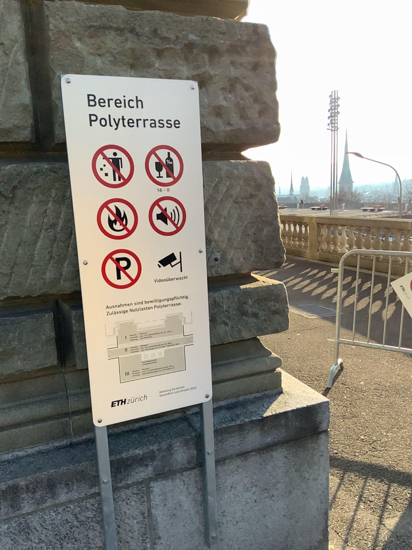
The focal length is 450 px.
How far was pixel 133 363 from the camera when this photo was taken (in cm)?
152

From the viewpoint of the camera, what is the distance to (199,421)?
1703mm

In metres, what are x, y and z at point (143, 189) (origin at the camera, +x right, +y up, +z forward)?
(-0.19, 0.25, 1.44)

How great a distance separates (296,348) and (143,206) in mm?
3355

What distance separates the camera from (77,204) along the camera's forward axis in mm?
1380

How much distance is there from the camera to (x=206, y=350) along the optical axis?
1.59m

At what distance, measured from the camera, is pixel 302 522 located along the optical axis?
1.98 meters

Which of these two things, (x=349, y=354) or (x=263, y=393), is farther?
(x=349, y=354)

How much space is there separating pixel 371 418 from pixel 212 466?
180 centimetres

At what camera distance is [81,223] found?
138 centimetres

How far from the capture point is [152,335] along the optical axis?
1.52 metres

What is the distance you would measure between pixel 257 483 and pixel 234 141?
1.38 m

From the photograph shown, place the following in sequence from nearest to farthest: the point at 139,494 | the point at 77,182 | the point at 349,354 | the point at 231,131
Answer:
1. the point at 77,182
2. the point at 139,494
3. the point at 231,131
4. the point at 349,354

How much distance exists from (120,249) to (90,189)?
0.67 feet

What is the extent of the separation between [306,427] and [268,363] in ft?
1.00

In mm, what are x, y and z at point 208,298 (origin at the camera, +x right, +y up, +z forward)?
(12, -115, 1757)

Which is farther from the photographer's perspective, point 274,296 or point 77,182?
point 274,296

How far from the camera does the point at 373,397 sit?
135 inches

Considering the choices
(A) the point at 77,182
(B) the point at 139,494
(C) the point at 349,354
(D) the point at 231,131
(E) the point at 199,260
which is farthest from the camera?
(C) the point at 349,354

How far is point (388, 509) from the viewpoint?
227cm

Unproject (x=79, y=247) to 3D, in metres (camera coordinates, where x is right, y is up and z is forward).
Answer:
(-0.39, 0.07, 1.40)

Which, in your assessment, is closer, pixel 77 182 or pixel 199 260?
pixel 77 182

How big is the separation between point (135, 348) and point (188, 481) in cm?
63
